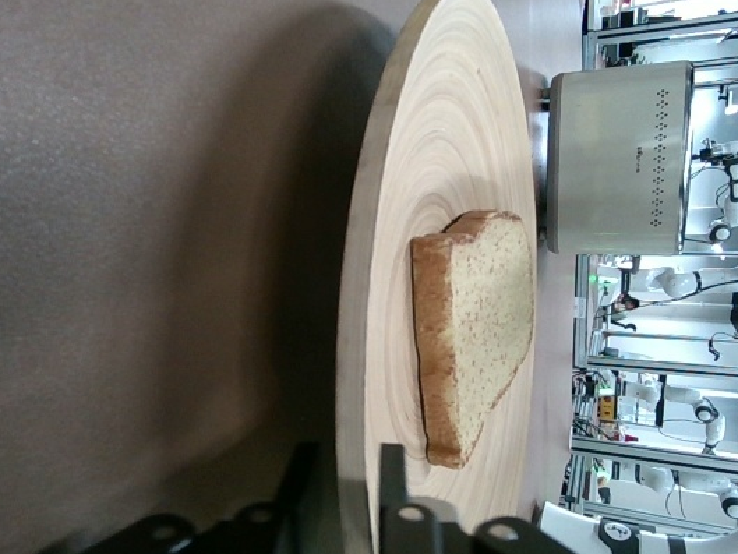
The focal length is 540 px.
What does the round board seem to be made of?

It seems to be made of wood, with visible curved grain.

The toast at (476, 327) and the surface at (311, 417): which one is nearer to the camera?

surface at (311, 417)

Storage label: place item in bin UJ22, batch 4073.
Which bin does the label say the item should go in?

Bin UJ22

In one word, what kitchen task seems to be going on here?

Toasting

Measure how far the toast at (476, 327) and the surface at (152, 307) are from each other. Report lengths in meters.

0.186

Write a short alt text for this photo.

A slice of bread lies on a round wooden board near a toaster, seen sideways from a gripper's camera.

